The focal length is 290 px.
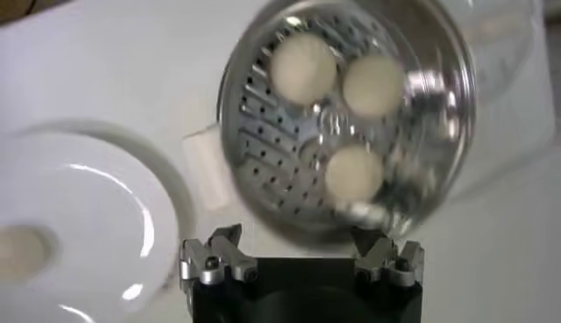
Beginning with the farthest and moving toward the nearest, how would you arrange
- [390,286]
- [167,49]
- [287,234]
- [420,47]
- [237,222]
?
[237,222]
[167,49]
[420,47]
[287,234]
[390,286]

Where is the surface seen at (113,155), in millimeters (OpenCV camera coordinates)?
(-257, -10, 430)

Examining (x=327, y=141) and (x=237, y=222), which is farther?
(x=237, y=222)

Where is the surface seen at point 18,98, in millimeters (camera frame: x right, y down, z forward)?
(-370, -89, 398)

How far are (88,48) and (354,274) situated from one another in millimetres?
465

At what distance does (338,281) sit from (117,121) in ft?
1.393

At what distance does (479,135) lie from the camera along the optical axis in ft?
2.049

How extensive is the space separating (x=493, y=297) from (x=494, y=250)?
0.139 meters

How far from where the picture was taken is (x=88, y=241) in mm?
457

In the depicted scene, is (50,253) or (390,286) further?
(50,253)

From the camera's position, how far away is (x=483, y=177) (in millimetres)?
653

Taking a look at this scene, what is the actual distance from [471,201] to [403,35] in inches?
17.32

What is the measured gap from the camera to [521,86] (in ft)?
2.039

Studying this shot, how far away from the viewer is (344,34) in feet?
1.153

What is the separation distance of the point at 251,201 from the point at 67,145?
298 millimetres

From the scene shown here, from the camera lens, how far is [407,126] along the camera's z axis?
39.6cm

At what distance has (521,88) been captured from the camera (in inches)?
24.55

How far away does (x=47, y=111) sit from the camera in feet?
1.344

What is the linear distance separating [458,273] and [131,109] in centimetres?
74.3

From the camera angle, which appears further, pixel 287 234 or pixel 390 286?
pixel 287 234

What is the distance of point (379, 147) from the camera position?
0.393 meters

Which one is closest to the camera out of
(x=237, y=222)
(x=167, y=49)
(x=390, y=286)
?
(x=390, y=286)

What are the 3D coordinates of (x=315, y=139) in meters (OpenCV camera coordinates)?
(0.040, -0.030, 0.370)
